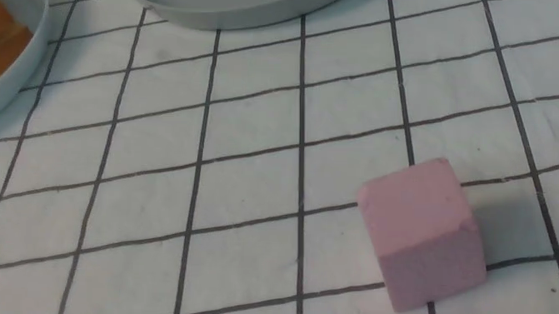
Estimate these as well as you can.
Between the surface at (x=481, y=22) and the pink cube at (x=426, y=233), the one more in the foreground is the pink cube at (x=426, y=233).
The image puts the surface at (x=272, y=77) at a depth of 0.378 metres.
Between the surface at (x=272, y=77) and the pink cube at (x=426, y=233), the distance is 0.158 metres.
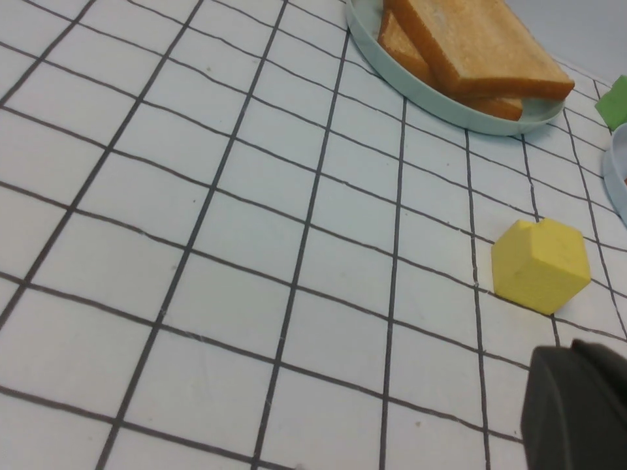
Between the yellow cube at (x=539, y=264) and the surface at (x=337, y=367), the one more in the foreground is the surface at (x=337, y=367).
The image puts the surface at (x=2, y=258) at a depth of 0.214 metres.
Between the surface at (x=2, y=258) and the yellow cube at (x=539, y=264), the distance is 0.231 metres.
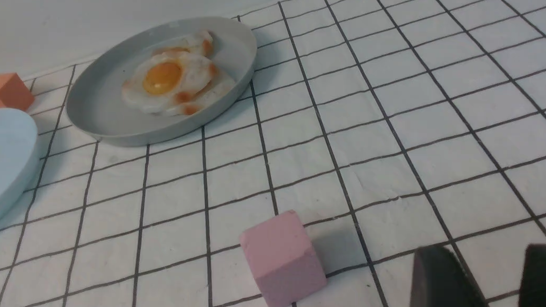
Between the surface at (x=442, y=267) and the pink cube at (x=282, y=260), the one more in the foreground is the surface at (x=442, y=267).
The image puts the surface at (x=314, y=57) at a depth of 0.442 metres.
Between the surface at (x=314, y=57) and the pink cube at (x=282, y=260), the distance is 0.248 metres.
